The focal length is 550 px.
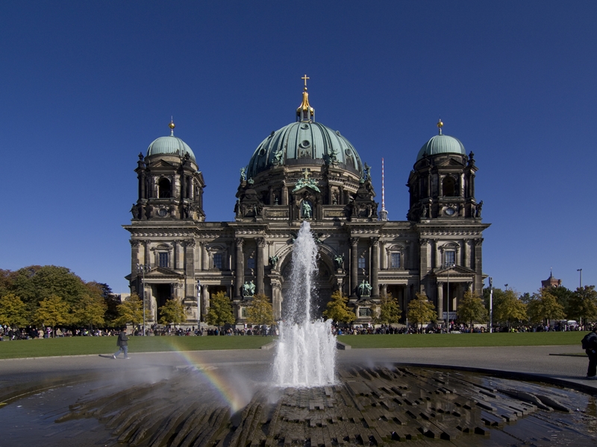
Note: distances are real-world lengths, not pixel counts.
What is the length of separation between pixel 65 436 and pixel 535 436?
382 inches

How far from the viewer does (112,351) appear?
3325 cm

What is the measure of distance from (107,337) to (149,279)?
18284 millimetres

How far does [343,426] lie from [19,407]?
29.3ft

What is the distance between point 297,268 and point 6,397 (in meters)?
60.3

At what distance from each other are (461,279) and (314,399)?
61091mm

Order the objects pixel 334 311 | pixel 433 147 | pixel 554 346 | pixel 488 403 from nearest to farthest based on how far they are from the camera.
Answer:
pixel 488 403 → pixel 554 346 → pixel 334 311 → pixel 433 147

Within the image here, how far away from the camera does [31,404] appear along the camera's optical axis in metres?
15.2

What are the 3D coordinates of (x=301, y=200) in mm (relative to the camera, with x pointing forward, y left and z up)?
(78312, -480, 3228)

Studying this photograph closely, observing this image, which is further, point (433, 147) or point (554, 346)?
point (433, 147)

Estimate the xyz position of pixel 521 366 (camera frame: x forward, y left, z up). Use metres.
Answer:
(21.98, -8.89, -5.73)

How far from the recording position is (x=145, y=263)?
74869mm

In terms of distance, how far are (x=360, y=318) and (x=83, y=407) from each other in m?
57.7

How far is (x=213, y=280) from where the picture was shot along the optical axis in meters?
76.7

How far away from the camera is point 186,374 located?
2046 cm

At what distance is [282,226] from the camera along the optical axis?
7694cm

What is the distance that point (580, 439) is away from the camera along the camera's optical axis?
432 inches

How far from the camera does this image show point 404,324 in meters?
74.1

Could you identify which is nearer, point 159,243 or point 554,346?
point 554,346

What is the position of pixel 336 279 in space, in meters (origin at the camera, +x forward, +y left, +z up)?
(74.61, -5.10, -7.53)

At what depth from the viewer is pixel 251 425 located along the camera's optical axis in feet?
38.7

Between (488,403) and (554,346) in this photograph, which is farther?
(554,346)

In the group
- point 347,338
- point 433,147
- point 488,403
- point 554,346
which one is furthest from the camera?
point 433,147
